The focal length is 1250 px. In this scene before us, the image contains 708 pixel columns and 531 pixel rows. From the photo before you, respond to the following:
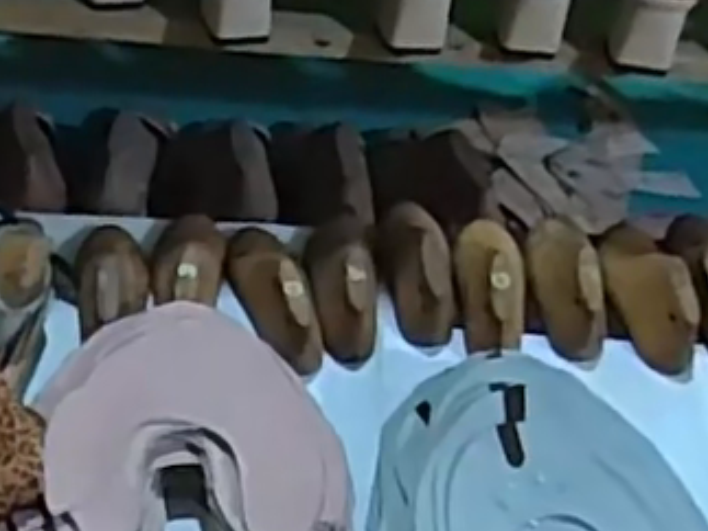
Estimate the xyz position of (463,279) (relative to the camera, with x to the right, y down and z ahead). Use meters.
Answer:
(0.078, 0.011, 0.925)

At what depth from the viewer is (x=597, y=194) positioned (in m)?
1.30

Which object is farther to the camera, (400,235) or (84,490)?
(400,235)

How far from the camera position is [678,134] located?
4.563 ft

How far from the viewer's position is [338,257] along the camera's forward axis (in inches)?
35.67

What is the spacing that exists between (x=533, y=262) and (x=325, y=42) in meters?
0.23

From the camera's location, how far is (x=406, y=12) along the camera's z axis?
3.181 ft

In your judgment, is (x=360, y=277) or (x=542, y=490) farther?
(x=360, y=277)

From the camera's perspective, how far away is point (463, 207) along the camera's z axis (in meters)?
1.08

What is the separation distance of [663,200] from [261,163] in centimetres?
42.5

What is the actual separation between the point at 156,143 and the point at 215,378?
437 mm

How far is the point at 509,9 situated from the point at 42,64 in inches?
22.49

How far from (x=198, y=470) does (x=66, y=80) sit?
0.70m

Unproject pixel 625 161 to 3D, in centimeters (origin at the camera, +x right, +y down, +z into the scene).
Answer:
(27.5, -10.5, 133.2)

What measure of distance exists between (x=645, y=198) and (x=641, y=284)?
0.37 metres

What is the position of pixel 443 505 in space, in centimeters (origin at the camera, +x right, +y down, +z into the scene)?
(5.3, 14.4, 75.4)

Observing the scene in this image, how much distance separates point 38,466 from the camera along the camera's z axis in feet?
2.32

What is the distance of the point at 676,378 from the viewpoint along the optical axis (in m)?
0.93

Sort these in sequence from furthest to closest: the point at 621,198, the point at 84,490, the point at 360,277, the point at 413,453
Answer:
the point at 621,198
the point at 360,277
the point at 413,453
the point at 84,490

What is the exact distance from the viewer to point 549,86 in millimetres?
1400

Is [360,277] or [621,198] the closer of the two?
[360,277]

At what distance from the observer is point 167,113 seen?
1369mm

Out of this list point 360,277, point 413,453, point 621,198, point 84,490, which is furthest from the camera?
point 621,198
